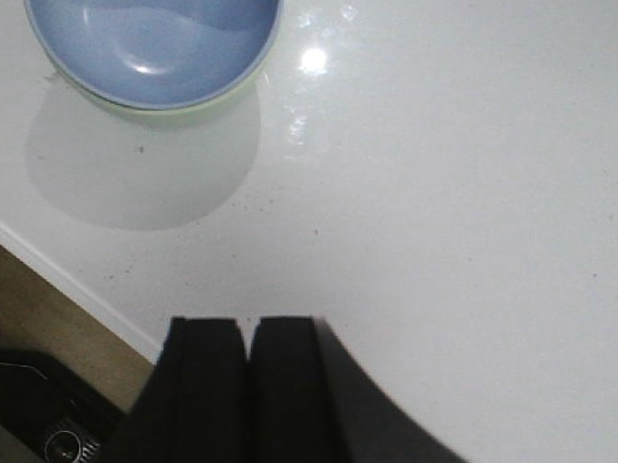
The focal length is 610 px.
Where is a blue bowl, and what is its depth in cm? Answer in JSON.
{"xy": [155, 10], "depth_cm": 39.0}
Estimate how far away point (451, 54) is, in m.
0.405
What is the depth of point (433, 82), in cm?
39.8
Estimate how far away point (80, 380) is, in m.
1.047
